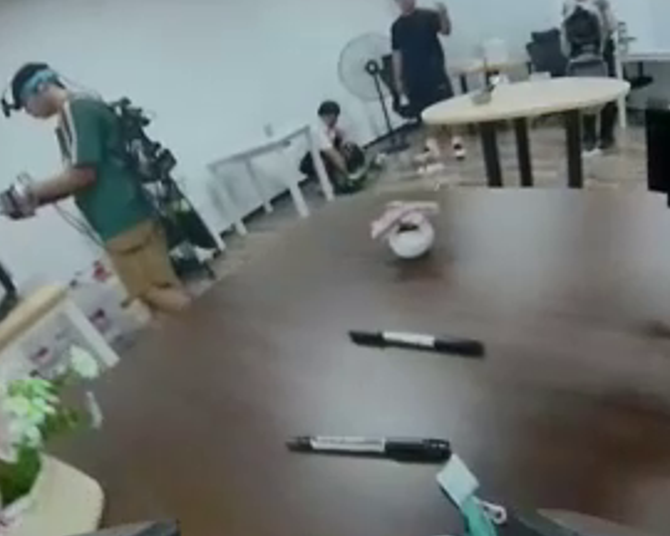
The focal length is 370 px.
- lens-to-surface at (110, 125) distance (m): 1.52
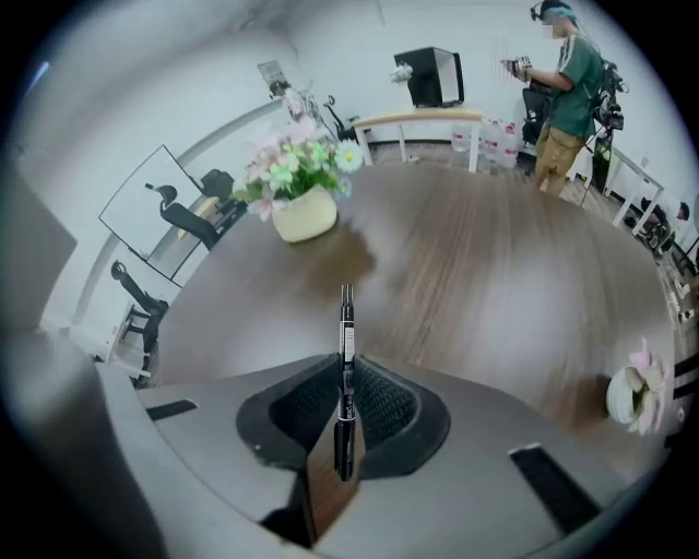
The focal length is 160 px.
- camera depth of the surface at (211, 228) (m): 1.36
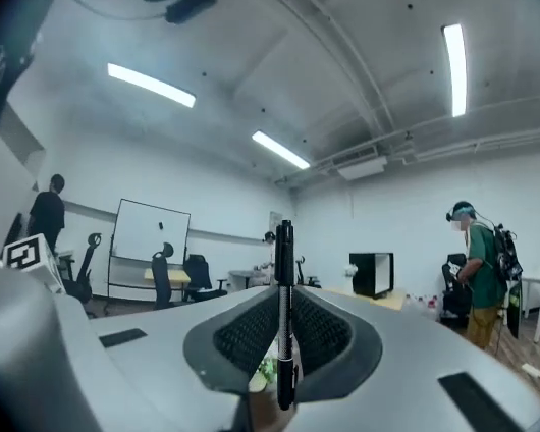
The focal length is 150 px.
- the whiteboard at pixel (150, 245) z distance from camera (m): 2.25
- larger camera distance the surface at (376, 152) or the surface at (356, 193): surface at (356, 193)
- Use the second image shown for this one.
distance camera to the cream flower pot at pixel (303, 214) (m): 0.27
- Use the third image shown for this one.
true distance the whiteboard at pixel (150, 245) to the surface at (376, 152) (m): 4.18
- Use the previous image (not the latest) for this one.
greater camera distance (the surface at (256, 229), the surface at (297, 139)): surface at (256, 229)
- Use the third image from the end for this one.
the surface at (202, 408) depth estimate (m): 0.39
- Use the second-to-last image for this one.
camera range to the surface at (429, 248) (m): 0.22
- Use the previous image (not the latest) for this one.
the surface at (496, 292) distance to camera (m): 0.15
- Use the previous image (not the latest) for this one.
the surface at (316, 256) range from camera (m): 0.28
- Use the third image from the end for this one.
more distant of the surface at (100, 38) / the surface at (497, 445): surface at (100, 38)
